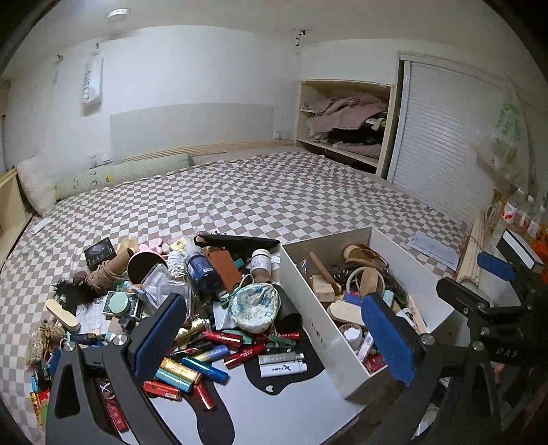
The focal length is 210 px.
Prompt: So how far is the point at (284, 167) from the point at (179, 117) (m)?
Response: 0.744 meters

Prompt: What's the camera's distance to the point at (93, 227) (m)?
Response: 0.601 meters

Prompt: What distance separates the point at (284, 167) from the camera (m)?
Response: 1.220 meters

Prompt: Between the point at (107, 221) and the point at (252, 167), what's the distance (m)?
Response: 0.831 meters

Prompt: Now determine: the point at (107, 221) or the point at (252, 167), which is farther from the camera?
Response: the point at (252, 167)

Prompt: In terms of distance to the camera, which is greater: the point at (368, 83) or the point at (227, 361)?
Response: the point at (368, 83)

